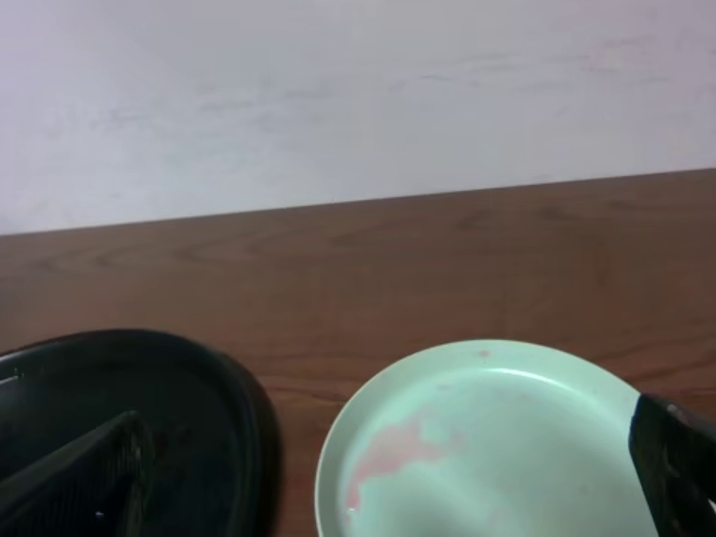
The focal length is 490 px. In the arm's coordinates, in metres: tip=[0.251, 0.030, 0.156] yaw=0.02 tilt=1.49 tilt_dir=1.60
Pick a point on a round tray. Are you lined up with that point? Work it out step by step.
Round tray: pixel (85, 394)
Going straight down, the gripper lands: below the picture
Error right in the picture ~ -0.255 m
Error up in the picture ~ 0.209 m
Picture right, in the arm's axes = (cos(yaw), sin(yaw)) = (cos(0.02), sin(0.02)) = (1.000, 0.020)
Picture up, in the arm's axes = (-sin(yaw), cos(yaw)) = (-0.020, 1.000)
Move = error right * picture right + error up * picture up = -0.255 * (1.000, 0.020) + 0.209 * (-0.020, 1.000) = (-0.259, 0.204) m
Target = tip + move = (0.251, 0.030) + (-0.259, 0.204) = (-0.008, 0.234) m
Distance to move = sqrt((-0.259)**2 + 0.204**2) = 0.330 m
Lined up (within 0.02 m)? 0.330 >= 0.02, so no
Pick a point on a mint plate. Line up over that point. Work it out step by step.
Mint plate: pixel (501, 418)
Going straight down, the gripper lands: below the picture
Error right in the picture ~ 0.052 m
Error up in the picture ~ 0.146 m
Picture right, in the arm's axes = (cos(yaw), sin(yaw)) = (cos(0.02), sin(0.02)) = (1.000, 0.020)
Picture up, in the arm's axes = (-sin(yaw), cos(yaw)) = (-0.020, 1.000)
Move = error right * picture right + error up * picture up = 0.052 * (1.000, 0.020) + 0.146 * (-0.020, 1.000) = (0.049, 0.147) m
Target = tip + move = (0.251, 0.030) + (0.049, 0.147) = (0.300, 0.177) m
Distance to move = sqrt(0.049**2 + 0.147**2) = 0.155 m
Lined up already (within 0.02 m)? 0.155 >= 0.02, so no
